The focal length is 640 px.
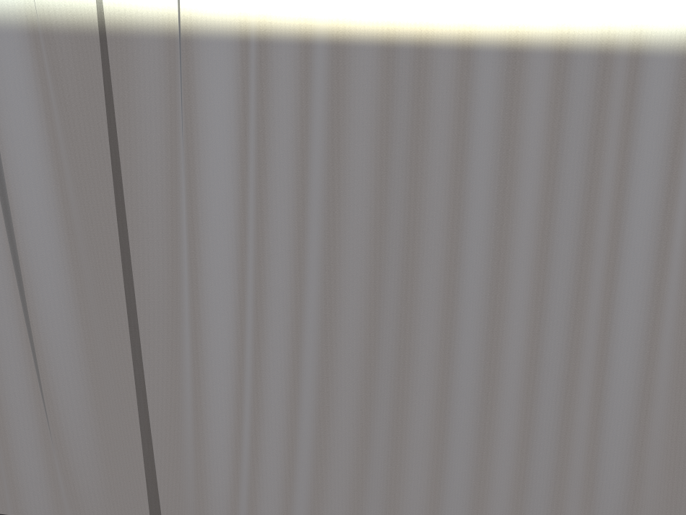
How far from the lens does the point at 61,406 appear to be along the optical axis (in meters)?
1.29

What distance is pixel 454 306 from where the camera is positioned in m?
1.11

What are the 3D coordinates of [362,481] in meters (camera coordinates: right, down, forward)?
(0.04, 0.44, 1.25)

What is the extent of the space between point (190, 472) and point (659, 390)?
888 mm

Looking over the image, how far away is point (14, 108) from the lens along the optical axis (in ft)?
3.72

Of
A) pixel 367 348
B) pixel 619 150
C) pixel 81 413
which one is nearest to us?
pixel 619 150

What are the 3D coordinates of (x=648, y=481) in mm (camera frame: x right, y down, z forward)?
(533, 393, 1072)

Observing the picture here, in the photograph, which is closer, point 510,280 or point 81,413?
point 510,280

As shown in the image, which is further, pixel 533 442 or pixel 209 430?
pixel 209 430

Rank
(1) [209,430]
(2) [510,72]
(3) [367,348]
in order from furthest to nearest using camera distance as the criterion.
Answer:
(1) [209,430], (3) [367,348], (2) [510,72]

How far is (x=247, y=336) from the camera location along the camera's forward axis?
120 cm

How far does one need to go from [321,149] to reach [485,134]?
26 cm

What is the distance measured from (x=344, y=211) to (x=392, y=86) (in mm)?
216

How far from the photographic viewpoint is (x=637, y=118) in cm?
94

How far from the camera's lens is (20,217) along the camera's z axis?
117 cm

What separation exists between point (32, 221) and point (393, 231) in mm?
646

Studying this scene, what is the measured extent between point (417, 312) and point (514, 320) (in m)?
0.16

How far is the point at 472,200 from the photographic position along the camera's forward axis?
103cm

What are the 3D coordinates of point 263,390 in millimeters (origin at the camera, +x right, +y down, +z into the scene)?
(-145, 245, 1198)

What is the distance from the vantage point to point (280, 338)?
119 centimetres

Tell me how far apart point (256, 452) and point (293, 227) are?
0.44 m

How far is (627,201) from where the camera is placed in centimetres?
98

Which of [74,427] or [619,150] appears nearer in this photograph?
[619,150]
